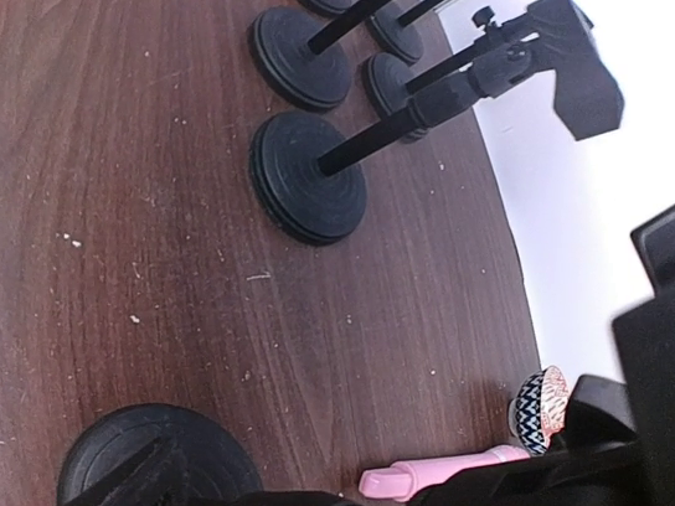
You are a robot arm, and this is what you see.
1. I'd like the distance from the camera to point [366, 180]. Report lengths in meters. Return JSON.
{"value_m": 0.382}
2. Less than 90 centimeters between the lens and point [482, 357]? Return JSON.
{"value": true}
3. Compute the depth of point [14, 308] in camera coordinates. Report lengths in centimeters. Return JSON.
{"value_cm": 16.1}
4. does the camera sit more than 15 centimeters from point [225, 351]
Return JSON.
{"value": true}
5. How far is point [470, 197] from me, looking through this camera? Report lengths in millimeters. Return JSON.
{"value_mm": 530}
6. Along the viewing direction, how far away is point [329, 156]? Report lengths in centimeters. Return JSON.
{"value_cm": 30.2}
